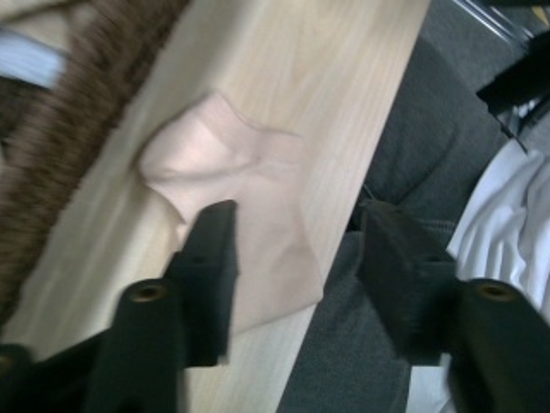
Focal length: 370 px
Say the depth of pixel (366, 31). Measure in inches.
10.3
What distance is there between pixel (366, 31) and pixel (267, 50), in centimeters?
7.9
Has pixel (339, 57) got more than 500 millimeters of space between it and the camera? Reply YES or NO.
NO
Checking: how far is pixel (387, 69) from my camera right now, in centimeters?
26.6
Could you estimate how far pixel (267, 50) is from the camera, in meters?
0.233
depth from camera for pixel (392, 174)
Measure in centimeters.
37.9
